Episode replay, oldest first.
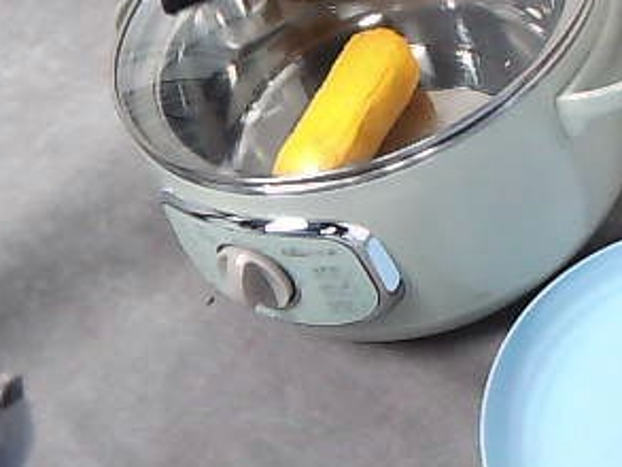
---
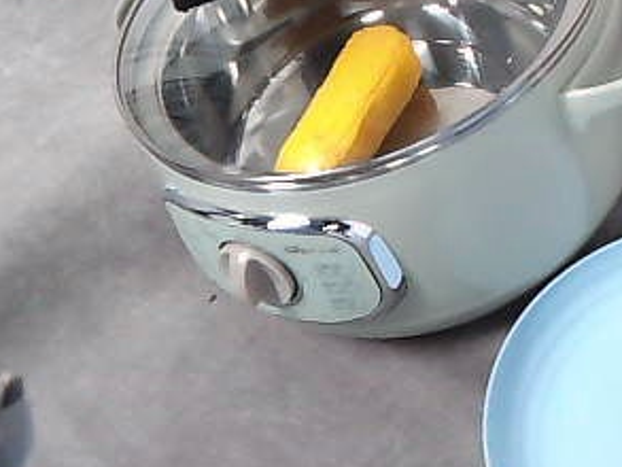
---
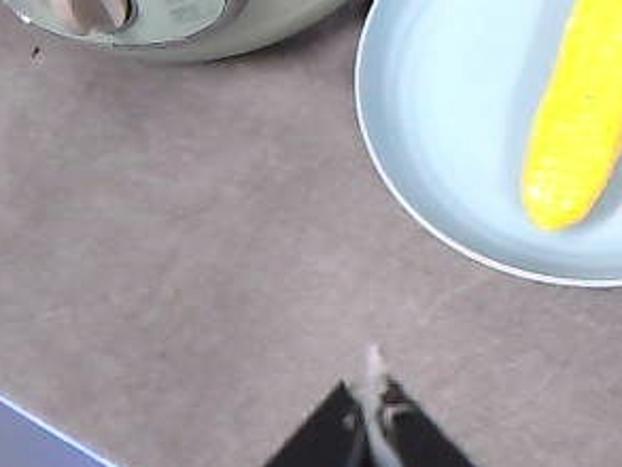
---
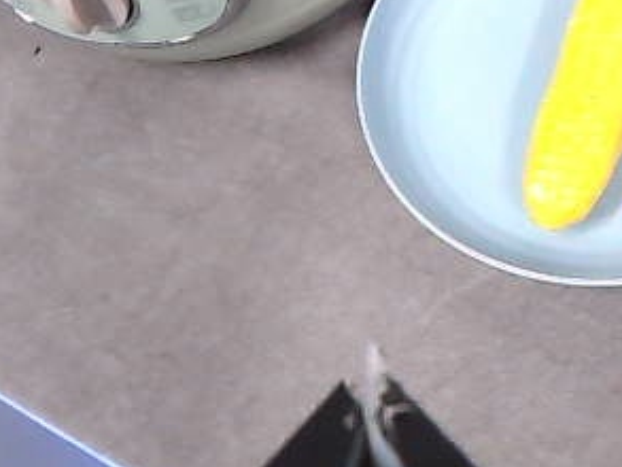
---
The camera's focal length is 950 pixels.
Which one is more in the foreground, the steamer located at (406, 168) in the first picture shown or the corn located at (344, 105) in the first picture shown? The steamer is nearer.
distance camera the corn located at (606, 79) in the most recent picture Looks like 35.5 cm.
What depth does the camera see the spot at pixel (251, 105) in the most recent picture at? Looks like 44.8 cm.
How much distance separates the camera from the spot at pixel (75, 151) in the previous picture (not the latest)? It's 46.7 cm away.
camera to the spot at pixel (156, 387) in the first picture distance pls Roughly 52.6 cm.
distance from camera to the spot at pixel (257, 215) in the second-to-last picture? The depth is 42.3 cm.
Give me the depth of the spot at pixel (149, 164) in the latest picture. The depth is 45.2 cm.
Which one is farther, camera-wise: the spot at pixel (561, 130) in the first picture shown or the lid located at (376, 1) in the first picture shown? Farther: the lid located at (376, 1) in the first picture shown
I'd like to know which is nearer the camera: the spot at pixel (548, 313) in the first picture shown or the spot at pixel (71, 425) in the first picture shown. The spot at pixel (548, 313) in the first picture shown is in front.
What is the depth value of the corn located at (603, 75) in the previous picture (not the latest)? Its depth is about 35.6 cm.
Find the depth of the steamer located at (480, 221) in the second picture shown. It's 40.5 cm away.
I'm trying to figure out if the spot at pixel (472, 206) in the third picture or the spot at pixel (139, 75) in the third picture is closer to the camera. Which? The spot at pixel (472, 206) in the third picture is closer to the camera.
